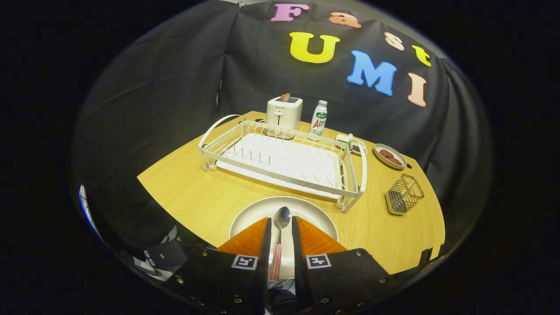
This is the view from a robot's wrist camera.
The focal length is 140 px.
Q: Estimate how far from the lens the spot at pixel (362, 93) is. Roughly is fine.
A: About 68cm.
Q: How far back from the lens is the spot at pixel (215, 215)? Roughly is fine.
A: It's about 23cm away.
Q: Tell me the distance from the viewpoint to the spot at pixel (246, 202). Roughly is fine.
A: 27cm.
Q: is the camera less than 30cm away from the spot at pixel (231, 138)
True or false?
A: false
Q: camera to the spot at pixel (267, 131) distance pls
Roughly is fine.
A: Looks like 53cm.
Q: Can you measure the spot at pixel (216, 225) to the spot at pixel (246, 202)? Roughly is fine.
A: Around 8cm, point to point.
